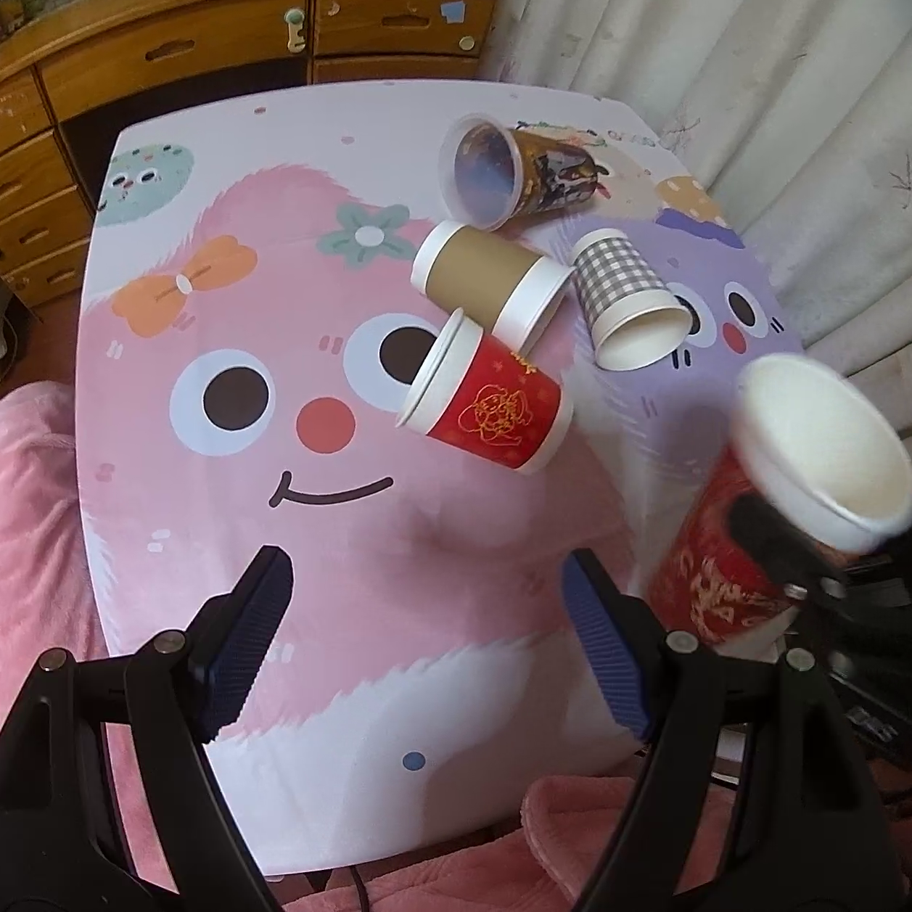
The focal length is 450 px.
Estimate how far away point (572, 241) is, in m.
0.35
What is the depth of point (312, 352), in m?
0.28
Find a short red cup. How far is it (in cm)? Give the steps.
Pixel: (475, 396)
Endpoints: (465, 450), (519, 356)
Size in pixels = √((519 − 465)² + (450 − 356)²) = 108 px
Actual size ≈ 5.7 cm
Depth = focal length × actual size ÷ size in pixels = 450 × 5.7 ÷ 108 = 23.8 cm
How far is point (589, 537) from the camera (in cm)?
26.9
